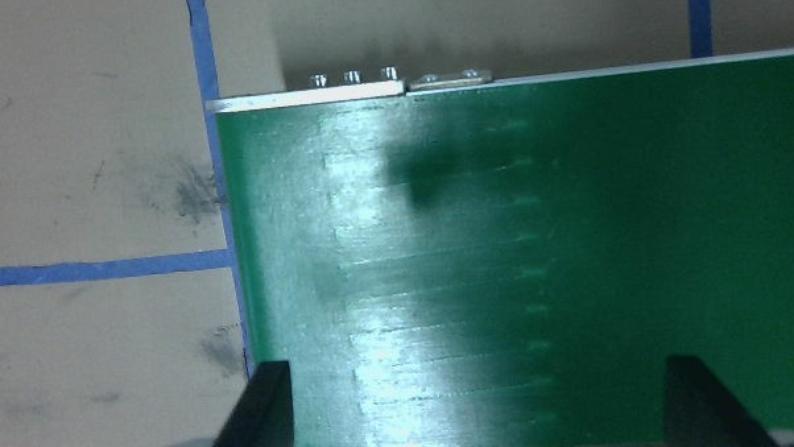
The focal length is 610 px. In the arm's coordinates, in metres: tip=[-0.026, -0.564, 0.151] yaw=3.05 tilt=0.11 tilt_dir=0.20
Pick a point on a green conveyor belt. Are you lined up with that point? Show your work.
Green conveyor belt: pixel (479, 267)
Going straight down, the gripper lands at: (478, 269)
Offset right in the picture ≈ 0.000 m
Offset up in the picture ≈ 0.001 m
Picture right, in the arm's axes = (cos(yaw), sin(yaw)) = (cos(3.05), sin(3.05)) = (-0.996, 0.091)
Picture up, in the arm's axes = (-sin(yaw), cos(yaw)) = (-0.091, -0.996)
Move = offset right × picture right + offset up × picture up = 0.000 × (-0.996, 0.091) + 0.001 × (-0.091, -0.996) = (0.000, -0.001) m
Target = tip + move = (-0.026, -0.564) + (0.000, -0.001) = (-0.026, -0.565) m
Distance to move = √(0.000² + (-0.001)²) = 0.001 m
Lined up (within 0.02 m)? 0.001 < 0.02, so yes
